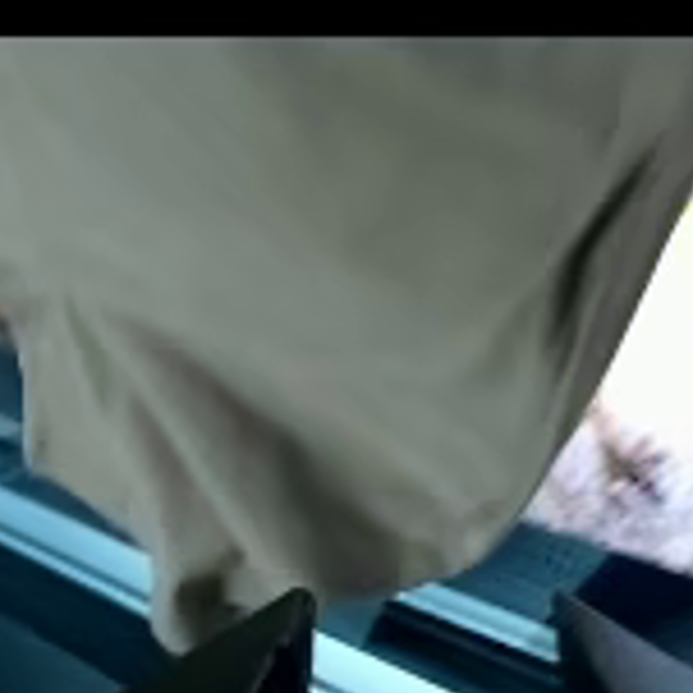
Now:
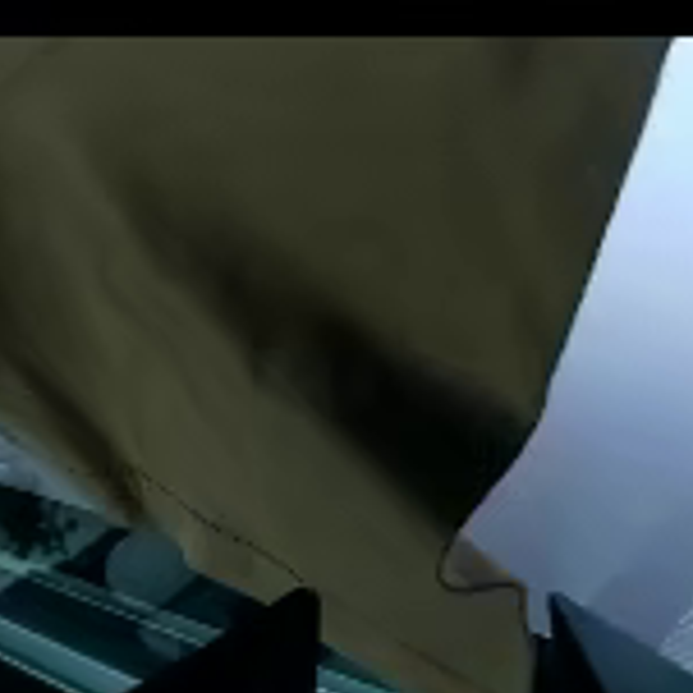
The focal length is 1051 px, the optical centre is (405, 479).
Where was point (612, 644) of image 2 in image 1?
on the gripper
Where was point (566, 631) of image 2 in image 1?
on the gripper
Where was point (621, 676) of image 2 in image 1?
on the gripper
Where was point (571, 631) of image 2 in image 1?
on the gripper
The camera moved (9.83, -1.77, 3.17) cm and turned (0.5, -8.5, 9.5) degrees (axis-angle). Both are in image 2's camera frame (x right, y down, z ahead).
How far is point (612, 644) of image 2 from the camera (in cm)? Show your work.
In image 1: it moves with the camera, so can't triangulate
Depth ≈ 14.0 cm
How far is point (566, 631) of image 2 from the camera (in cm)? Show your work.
In image 1: it moves with the camera, so can't triangulate
Depth ≈ 14.6 cm
